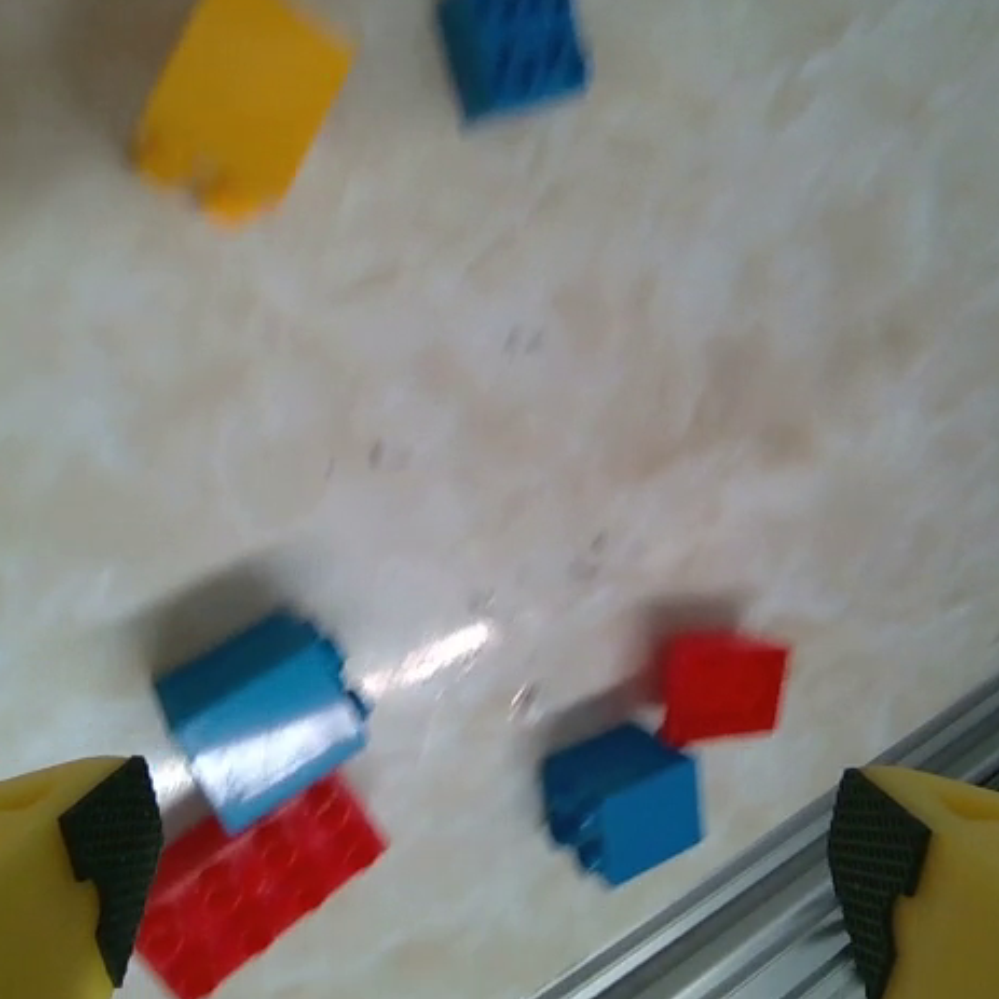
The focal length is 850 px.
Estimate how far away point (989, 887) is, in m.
0.07
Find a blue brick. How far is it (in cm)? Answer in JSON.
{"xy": [510, 33], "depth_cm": 21.4}
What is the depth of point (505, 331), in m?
0.25
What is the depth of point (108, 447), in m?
0.20
